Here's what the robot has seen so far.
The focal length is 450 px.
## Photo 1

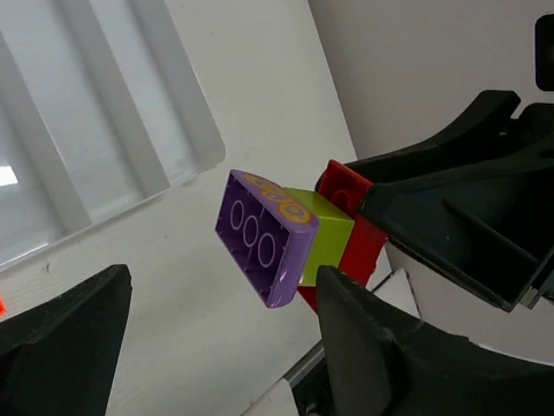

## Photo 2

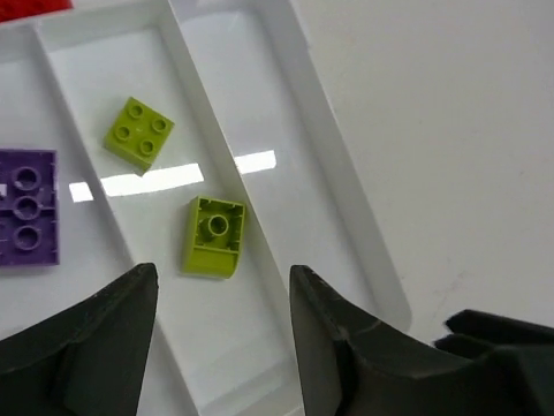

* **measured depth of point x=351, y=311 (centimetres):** 10.2
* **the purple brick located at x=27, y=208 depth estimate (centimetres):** 23.4
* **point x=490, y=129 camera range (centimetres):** 43.4
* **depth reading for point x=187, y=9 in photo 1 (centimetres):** 47.5
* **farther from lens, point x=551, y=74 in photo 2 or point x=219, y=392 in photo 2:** point x=551, y=74 in photo 2
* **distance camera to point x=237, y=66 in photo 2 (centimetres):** 32.3
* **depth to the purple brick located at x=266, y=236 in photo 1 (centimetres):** 17.2
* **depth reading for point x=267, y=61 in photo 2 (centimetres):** 33.4
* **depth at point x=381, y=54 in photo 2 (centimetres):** 38.9
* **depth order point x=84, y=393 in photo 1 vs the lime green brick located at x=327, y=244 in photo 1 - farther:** lime green brick located at x=327, y=244 in photo 1
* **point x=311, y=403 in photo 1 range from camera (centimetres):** 47.7
